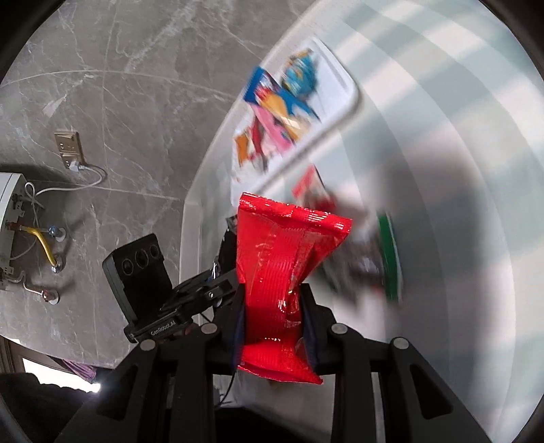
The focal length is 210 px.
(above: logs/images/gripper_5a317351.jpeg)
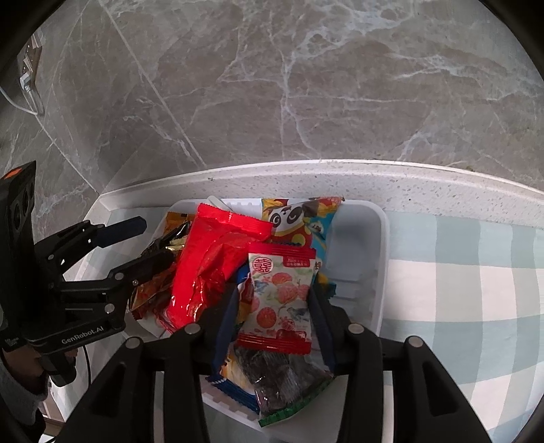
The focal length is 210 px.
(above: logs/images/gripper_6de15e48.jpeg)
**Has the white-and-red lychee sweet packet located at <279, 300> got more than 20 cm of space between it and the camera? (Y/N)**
N.

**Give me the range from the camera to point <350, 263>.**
Roughly 17 cm.

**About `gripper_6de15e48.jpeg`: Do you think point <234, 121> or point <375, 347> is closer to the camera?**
Point <375, 347>.

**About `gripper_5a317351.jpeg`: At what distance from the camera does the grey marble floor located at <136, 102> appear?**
Roughly 30 cm.

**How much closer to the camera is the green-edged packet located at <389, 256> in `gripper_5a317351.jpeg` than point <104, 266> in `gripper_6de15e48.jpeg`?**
18 cm.

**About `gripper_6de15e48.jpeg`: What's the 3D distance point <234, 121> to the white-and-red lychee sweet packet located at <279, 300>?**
Roughly 16 cm.

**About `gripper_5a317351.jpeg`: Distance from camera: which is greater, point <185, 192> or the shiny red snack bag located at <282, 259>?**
Point <185, 192>.

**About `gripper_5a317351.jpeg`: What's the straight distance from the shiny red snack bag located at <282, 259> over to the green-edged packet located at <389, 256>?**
Roughly 9 cm.

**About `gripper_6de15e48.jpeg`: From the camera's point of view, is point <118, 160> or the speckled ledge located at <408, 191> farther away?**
Point <118, 160>.

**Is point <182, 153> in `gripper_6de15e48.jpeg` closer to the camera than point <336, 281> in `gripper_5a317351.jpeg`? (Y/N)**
N.

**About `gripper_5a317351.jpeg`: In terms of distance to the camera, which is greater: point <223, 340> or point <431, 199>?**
Point <431, 199>.

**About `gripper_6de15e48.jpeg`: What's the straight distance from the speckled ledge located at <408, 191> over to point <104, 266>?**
Roughly 50 cm.

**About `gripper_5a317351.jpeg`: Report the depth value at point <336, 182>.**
Roughly 20 cm.

